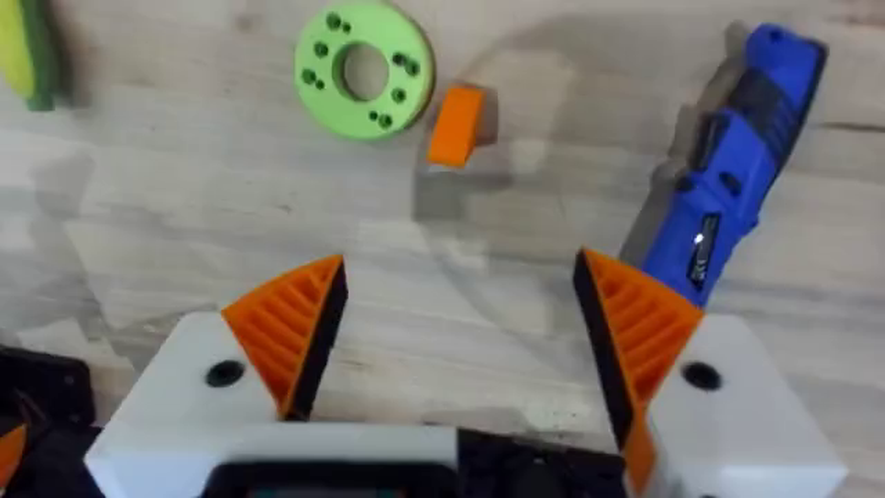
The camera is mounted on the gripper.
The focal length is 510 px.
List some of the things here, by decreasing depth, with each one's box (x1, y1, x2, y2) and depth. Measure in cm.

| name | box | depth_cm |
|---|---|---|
| yellow and green object | [0, 0, 59, 111] | 33.9 |
| green plastic ring | [295, 1, 434, 140] | 33.0 |
| blue power tool | [640, 25, 827, 307] | 29.4 |
| orange block | [427, 86, 484, 167] | 27.0 |

